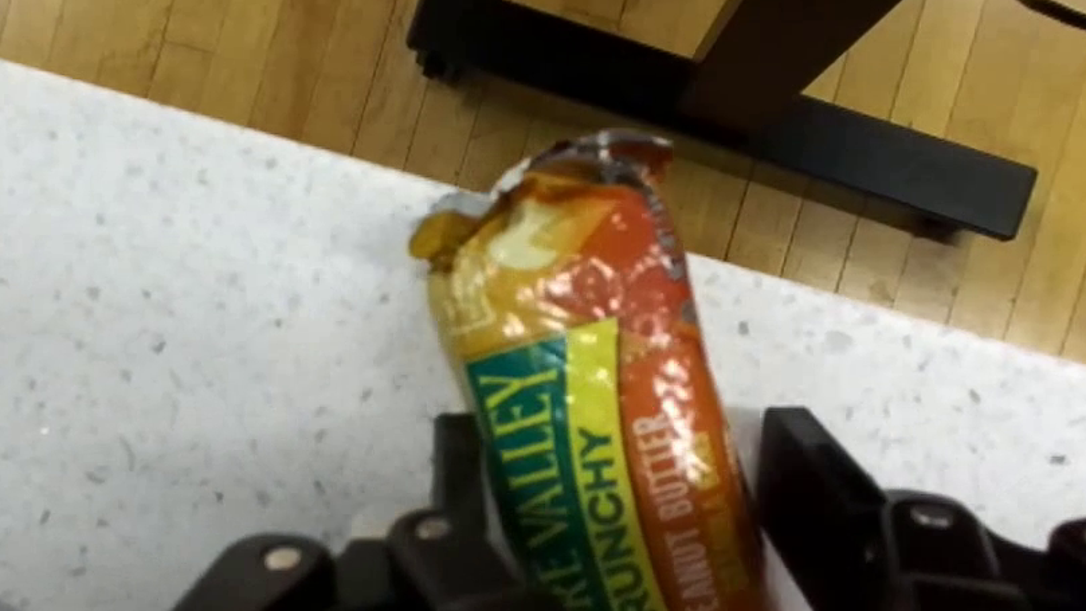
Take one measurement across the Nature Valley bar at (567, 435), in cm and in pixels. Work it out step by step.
Physical size ~ 3.7 cm
Endpoints: (483, 455), (718, 400)
Size in the image = sqrt((718 - 483)**2 + (455 - 400)**2) = 241 px
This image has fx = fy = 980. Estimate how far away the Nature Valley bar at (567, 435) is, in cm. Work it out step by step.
Distance from the camera = focal length * physical size / size in the image = 980 * 3.7 / 241 = 15.0 cm
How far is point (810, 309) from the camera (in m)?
0.18
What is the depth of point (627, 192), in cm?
15.3
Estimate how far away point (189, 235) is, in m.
0.18
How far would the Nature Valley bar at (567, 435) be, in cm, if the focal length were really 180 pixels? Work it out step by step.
Distance from the camera = focal length * physical size / size in the image = 180 * 3.7 / 241 = 2.8 cm
